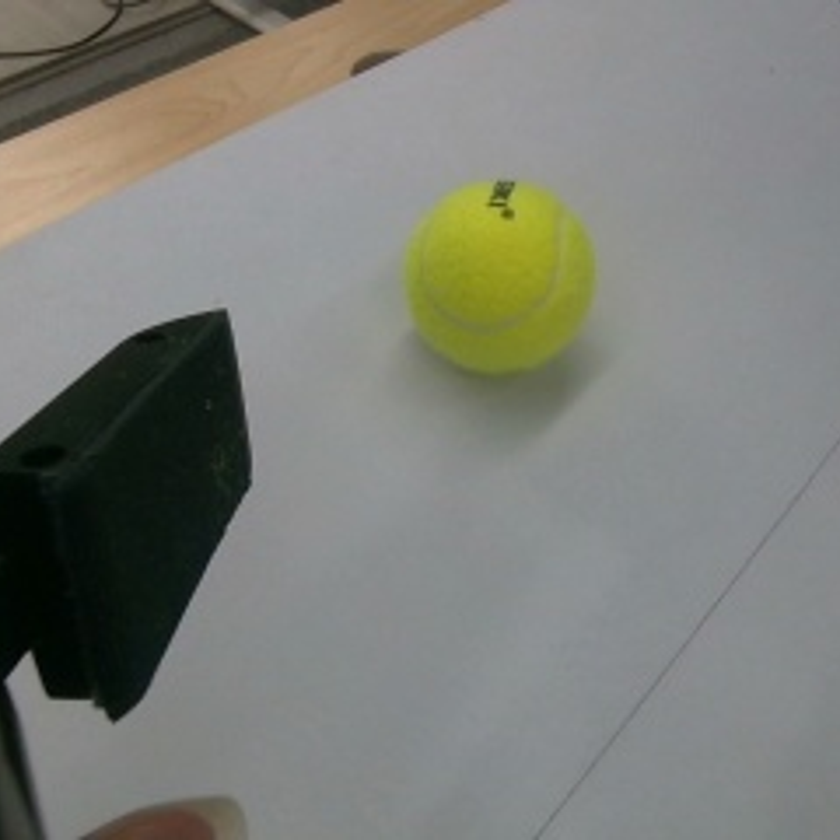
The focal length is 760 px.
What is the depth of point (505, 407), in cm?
27.4
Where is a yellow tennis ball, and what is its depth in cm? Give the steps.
Pixel: (502, 271)
Edges: (500, 183), (500, 372)
Apparent size = 372 - 183 = 189 px
Actual size ≈ 6.2 cm
Depth = focal length * actual size / apparent size = 760 * 6.2 / 189 = 24.9 cm
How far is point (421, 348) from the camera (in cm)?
28.9
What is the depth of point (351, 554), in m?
0.236
